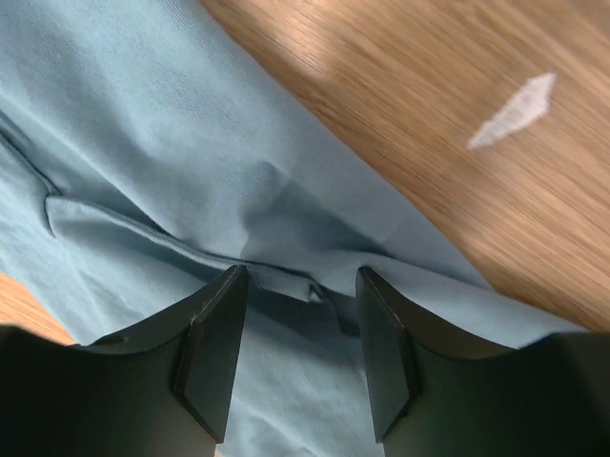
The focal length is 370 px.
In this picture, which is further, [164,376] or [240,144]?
[240,144]

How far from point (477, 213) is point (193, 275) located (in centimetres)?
11.6

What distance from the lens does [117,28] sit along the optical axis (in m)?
0.121

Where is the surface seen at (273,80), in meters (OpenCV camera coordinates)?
(-0.011, -0.047, 0.119)

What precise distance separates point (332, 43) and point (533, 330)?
129mm

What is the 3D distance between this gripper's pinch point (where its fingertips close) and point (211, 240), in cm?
3.9

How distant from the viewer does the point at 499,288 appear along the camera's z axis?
0.498ft

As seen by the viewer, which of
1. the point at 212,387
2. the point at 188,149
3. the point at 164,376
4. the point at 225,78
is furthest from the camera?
the point at 188,149

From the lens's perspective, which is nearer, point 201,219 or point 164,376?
point 164,376

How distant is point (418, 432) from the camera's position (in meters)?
0.072

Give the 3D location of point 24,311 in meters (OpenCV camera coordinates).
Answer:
(-0.217, 0.064, 0.284)

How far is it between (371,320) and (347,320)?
0.057m

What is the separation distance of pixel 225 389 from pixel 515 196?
0.114 m

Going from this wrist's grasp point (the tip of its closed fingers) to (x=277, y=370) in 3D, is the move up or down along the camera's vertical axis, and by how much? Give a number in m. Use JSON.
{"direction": "down", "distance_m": 0.038}

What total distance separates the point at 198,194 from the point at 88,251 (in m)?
0.061

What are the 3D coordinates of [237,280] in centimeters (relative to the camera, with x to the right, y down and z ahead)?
(-2.3, 1.8, 12.6)

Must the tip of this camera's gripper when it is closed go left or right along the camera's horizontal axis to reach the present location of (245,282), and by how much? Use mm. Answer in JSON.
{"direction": "left", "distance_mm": 20}

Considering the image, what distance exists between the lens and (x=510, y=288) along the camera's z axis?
0.150 meters

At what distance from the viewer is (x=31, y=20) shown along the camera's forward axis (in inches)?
4.94

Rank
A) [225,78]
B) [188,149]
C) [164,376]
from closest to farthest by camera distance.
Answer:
[164,376] → [225,78] → [188,149]

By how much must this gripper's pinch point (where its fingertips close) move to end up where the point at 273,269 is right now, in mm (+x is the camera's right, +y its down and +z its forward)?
(-11, -1, 5)

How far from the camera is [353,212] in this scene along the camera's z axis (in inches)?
5.47

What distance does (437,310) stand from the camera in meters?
0.147

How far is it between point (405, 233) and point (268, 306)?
0.067m

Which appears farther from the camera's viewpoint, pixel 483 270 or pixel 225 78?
pixel 483 270

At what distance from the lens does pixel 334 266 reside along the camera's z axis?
14.9 cm

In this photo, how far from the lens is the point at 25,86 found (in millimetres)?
131
